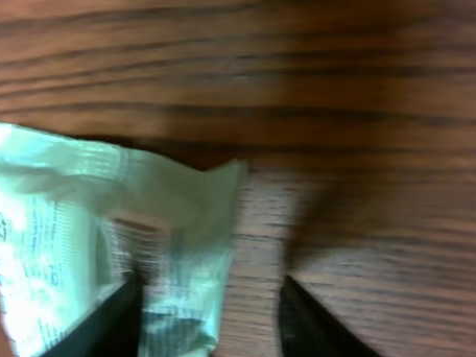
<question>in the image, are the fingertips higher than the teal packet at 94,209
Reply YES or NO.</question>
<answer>NO.</answer>
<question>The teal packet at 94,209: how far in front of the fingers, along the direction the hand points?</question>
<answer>0.4 in.</answer>
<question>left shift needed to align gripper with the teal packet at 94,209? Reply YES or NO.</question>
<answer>YES.</answer>
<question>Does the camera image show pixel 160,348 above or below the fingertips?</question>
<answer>Below.</answer>
